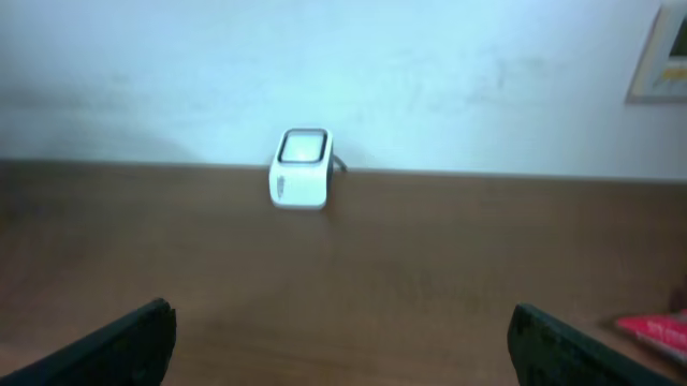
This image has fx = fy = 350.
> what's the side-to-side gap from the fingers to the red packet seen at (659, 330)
Best guess: 26.8 cm right.
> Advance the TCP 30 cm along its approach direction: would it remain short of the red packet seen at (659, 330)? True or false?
False.
